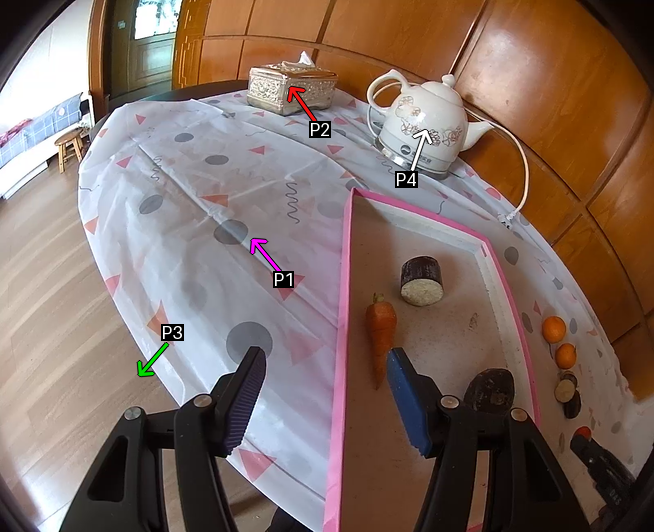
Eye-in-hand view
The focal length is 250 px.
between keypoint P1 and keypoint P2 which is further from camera Keypoint P2
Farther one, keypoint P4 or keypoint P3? Keypoint P4
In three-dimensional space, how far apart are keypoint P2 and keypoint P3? 500mm
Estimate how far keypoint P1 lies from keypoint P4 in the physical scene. 328mm
